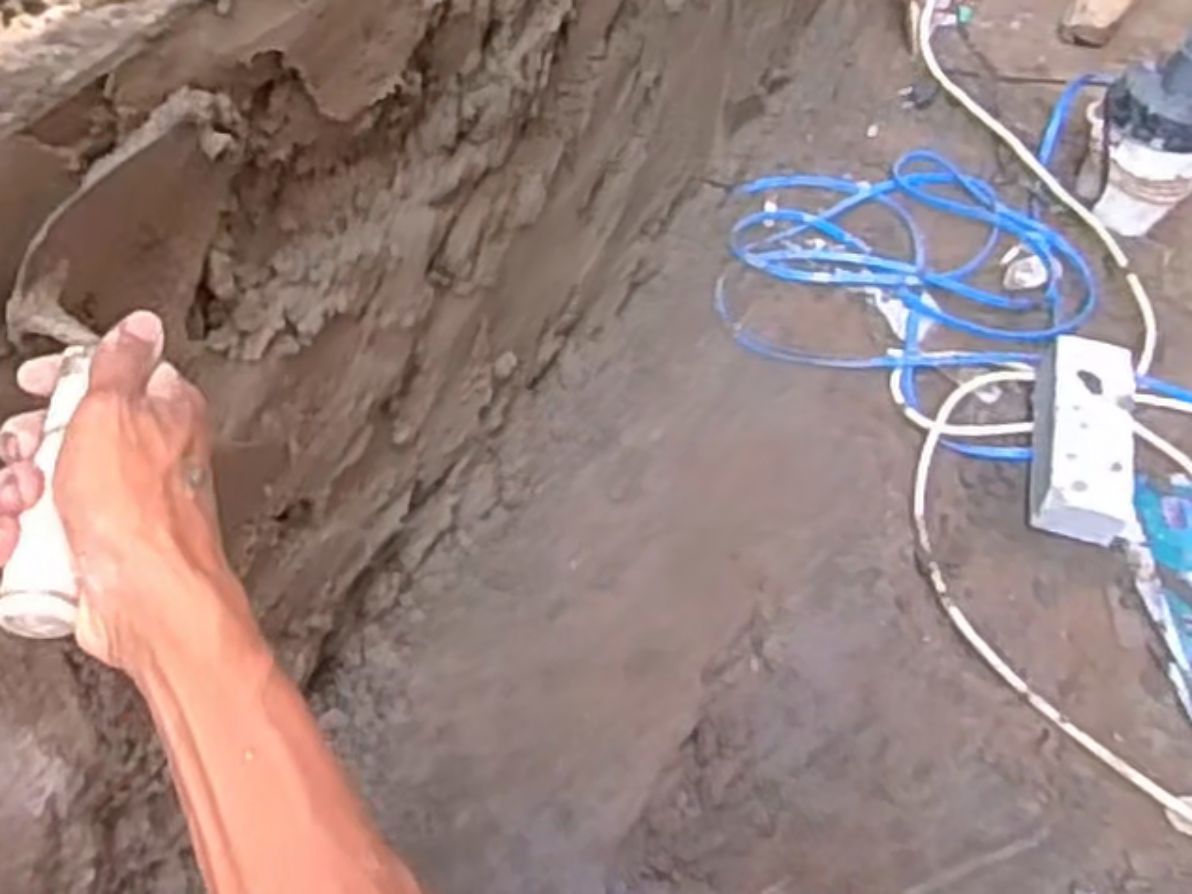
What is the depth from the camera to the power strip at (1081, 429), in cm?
117.0
